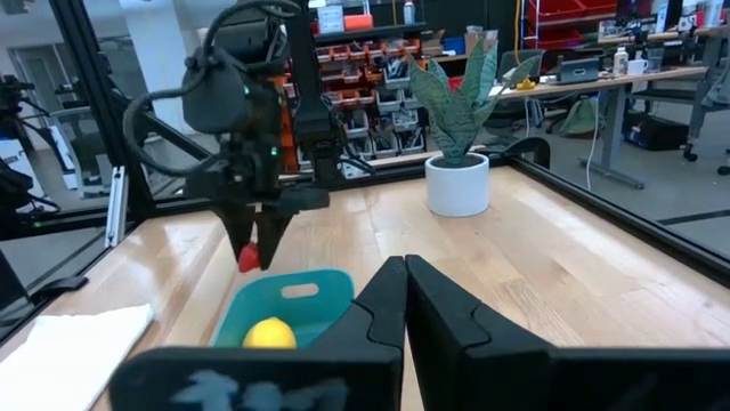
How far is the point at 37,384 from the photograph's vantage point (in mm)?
313

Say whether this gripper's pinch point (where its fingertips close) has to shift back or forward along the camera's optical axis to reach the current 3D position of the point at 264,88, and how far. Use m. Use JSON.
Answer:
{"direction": "forward", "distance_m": 0.270}

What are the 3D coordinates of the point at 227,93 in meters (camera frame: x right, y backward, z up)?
(-0.124, -0.333, 0.102)

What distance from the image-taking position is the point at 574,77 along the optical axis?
215.0cm

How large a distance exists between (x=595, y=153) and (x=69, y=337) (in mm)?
3296

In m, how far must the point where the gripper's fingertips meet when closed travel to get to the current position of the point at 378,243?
0.39

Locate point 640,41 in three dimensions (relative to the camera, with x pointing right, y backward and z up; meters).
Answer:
(1.828, -2.431, 1.088)

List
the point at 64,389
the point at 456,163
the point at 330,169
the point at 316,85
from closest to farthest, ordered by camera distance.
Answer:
the point at 64,389 < the point at 456,163 < the point at 316,85 < the point at 330,169

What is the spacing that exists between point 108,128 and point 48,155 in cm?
381.7

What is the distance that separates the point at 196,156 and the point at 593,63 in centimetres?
231.4

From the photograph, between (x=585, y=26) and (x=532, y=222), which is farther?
(x=585, y=26)

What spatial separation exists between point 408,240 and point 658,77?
2416 millimetres

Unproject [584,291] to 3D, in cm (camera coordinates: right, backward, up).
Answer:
(21.3, -35.7, -8.3)

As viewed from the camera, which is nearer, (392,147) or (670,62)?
(392,147)

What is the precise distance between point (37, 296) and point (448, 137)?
0.58 m

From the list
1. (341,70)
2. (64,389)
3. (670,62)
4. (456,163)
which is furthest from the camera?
(670,62)

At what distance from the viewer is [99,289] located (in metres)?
0.46

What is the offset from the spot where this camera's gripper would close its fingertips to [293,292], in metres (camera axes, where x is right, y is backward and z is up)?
(-0.079, -0.245, -0.065)

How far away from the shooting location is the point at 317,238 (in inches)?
21.13

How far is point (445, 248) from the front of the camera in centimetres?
46.6

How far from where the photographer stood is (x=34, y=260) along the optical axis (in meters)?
2.34

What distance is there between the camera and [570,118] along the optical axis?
328.6cm

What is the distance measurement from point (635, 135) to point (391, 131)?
7.396 ft

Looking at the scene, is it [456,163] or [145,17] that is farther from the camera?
[145,17]

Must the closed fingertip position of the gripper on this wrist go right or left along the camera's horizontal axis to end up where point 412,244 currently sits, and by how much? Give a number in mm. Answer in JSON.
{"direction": "right", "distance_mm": 52}

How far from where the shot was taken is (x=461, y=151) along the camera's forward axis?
0.54 m

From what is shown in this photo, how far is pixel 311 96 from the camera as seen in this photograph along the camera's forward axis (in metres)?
0.64
